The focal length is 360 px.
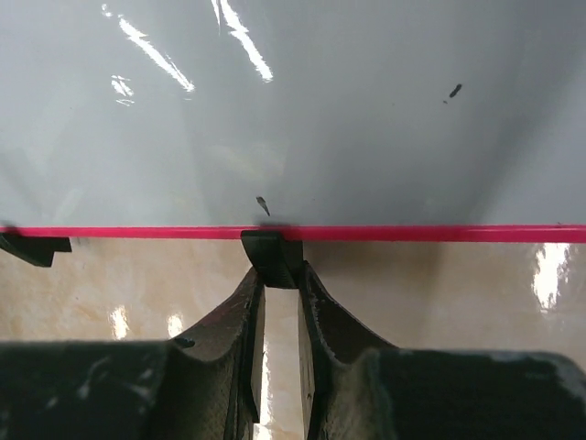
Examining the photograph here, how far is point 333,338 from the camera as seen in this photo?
0.258 feet

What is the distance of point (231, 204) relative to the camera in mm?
142

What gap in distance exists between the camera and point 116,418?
30 mm

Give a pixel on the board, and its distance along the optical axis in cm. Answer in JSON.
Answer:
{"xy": [293, 110], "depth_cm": 11.8}

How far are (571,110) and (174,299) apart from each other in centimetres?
18.8

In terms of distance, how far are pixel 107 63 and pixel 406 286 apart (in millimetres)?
138

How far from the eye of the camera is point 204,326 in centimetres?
8.6

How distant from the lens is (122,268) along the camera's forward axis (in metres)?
0.208

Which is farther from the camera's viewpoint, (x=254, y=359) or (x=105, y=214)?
(x=105, y=214)

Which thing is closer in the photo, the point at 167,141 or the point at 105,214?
the point at 167,141

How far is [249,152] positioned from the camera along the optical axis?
0.424ft

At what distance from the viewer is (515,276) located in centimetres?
12.2

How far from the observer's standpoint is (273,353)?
17.7cm

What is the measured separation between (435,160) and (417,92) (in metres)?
0.022

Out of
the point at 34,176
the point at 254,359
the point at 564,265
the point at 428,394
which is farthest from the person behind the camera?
the point at 34,176

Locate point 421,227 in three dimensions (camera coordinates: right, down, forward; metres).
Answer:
(0.044, 0.002, 0.123)

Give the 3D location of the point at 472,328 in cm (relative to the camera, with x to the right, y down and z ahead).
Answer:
(6.7, 3.9, 13.3)
